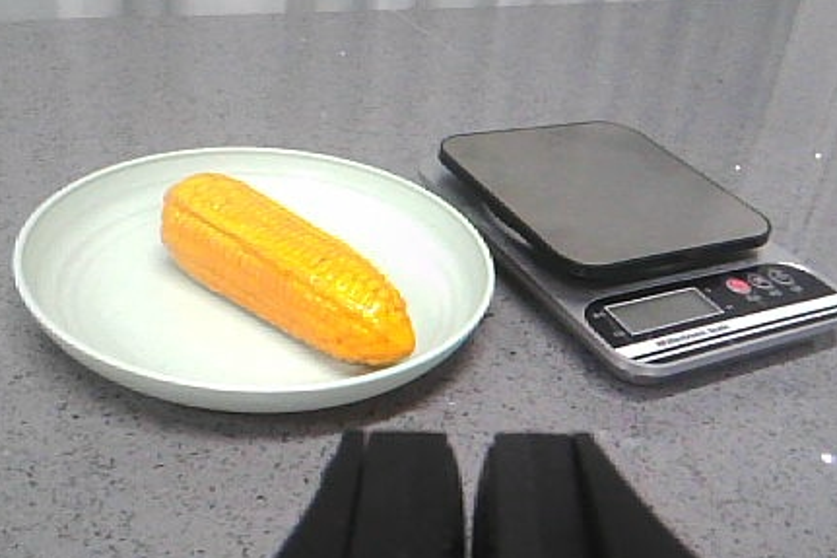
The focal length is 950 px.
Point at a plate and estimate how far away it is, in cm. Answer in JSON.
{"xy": [100, 282], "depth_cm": 40.5}
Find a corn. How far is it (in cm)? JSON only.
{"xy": [234, 238], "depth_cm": 38.8}
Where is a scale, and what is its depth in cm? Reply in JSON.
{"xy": [661, 271], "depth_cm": 44.8}
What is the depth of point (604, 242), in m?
0.443
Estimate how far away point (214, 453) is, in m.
0.337
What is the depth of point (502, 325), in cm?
43.3
